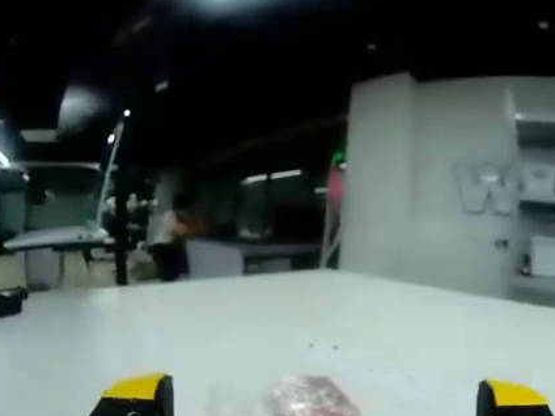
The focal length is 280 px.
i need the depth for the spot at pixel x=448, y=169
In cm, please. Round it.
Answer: The spot at pixel x=448, y=169 sits 220cm from the camera.
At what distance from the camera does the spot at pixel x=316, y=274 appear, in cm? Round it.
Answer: Along the camera's viewing axis, the spot at pixel x=316, y=274 is 99cm out.
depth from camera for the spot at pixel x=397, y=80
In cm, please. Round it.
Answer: The camera is separated from the spot at pixel x=397, y=80 by 249cm.
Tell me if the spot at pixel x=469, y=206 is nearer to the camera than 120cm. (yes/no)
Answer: No.
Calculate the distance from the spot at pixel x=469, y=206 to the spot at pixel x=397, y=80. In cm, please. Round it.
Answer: distance from the spot at pixel x=469, y=206 to the spot at pixel x=397, y=80 is roughly 146cm
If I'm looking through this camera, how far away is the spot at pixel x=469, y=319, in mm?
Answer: The spot at pixel x=469, y=319 sits 444mm from the camera.
